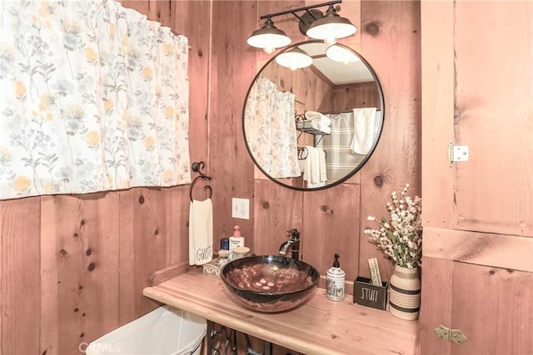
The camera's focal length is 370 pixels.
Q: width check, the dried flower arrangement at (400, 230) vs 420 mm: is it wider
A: no
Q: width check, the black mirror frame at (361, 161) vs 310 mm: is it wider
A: yes
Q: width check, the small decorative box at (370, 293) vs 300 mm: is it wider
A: no
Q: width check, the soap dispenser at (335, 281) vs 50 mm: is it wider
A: yes
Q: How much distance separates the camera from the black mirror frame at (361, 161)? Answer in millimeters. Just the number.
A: 1569
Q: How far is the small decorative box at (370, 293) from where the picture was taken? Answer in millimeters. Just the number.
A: 1487
